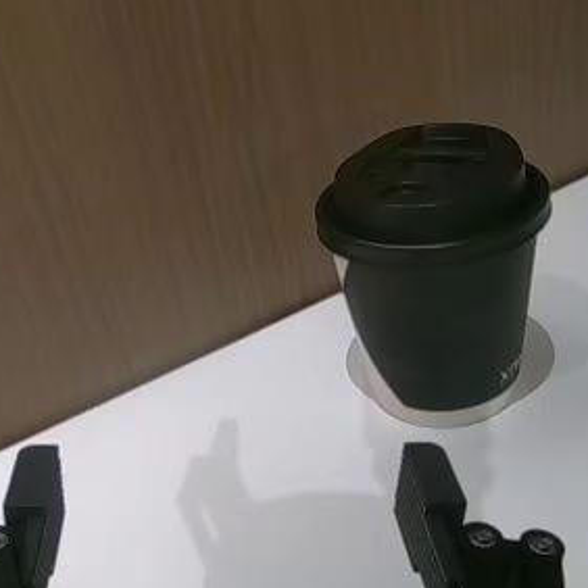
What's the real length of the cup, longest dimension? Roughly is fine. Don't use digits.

eleven centimetres

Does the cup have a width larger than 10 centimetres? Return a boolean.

false

